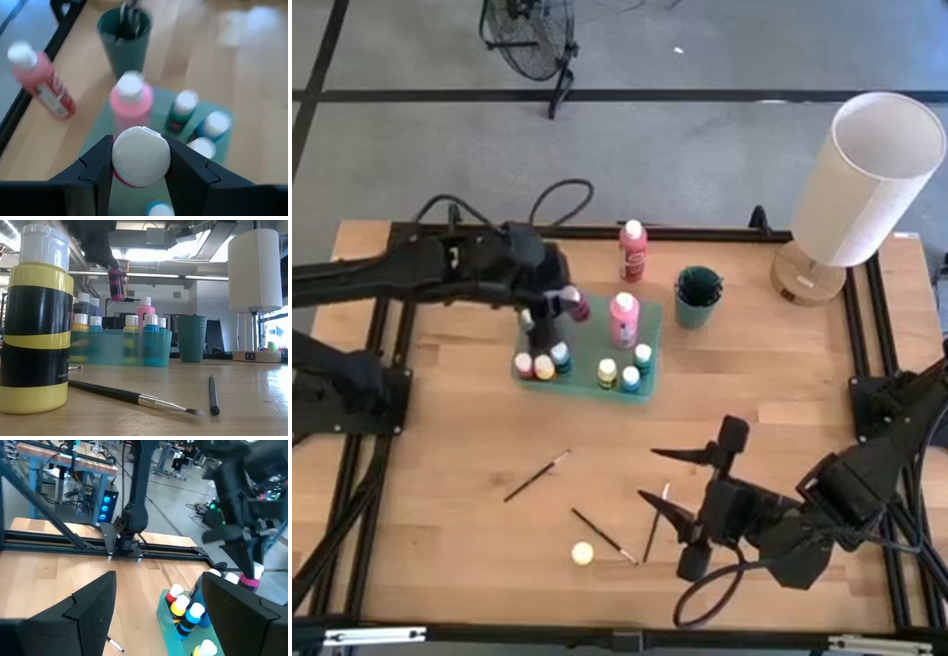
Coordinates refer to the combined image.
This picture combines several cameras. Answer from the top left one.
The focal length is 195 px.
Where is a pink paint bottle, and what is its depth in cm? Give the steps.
Location: (141, 157)
Edge pixels: (141, 127), (141, 188)
Apparent span = 188 - 127 = 61 px
True span ≈ 2.7 cm
Depth = focal length * true span / apparent span = 195 * 2.7 / 61 = 8.6 cm
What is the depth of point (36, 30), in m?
1.746
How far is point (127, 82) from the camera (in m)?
0.199
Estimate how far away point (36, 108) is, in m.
0.385
